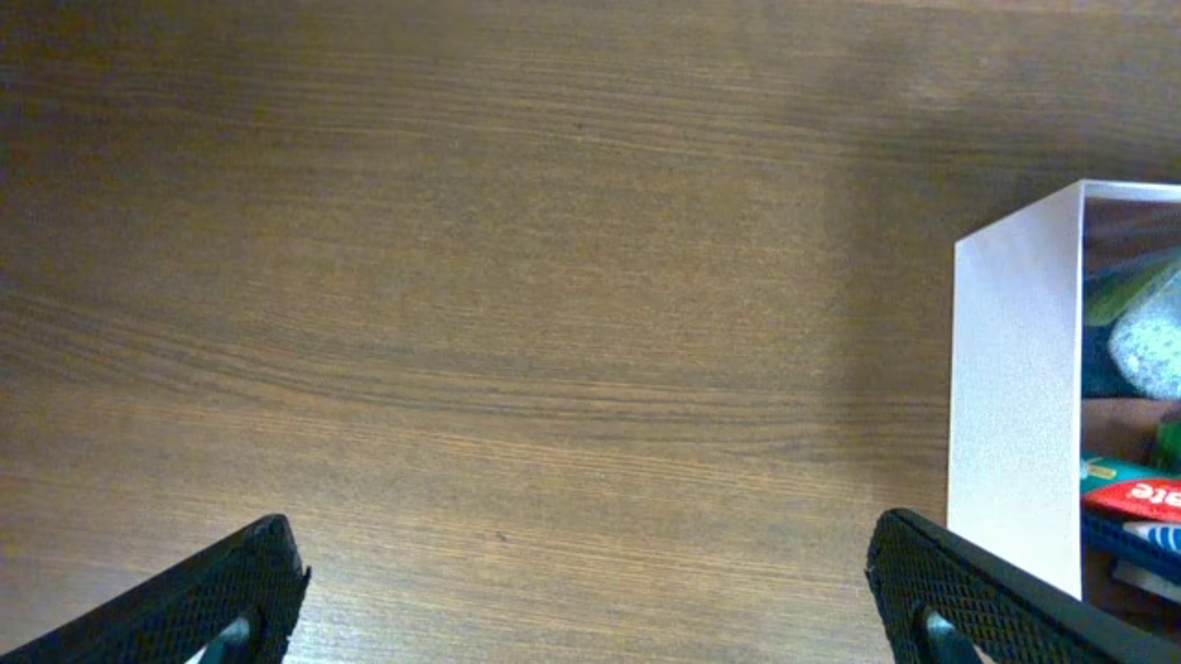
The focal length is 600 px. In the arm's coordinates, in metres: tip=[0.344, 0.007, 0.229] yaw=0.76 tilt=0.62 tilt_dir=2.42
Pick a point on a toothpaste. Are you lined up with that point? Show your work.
Toothpaste: at (1130, 489)
Where the gripper would land if lowered vertically: (617, 464)
Offset right in the picture ≈ 0.248 m
Offset up in the picture ≈ -0.009 m
Picture right, in the arm's axes = (cos(yaw), sin(yaw)) = (cos(0.76), sin(0.76)) = (0.725, 0.689)
Picture up, in the arm's axes = (-sin(yaw), cos(yaw)) = (-0.689, 0.725)
Move = offset right × picture right + offset up × picture up = 0.248 × (0.725, 0.689) + (-0.009) × (-0.689, 0.725) = (0.186, 0.164) m
New position = tip + move = (0.344, 0.007) + (0.186, 0.164) = (0.530, 0.171) m
Distance to move = √(0.186² + 0.164²) = 0.248 m
Lined up (within 0.02 m)? 0.248 ≥ 0.02, so no
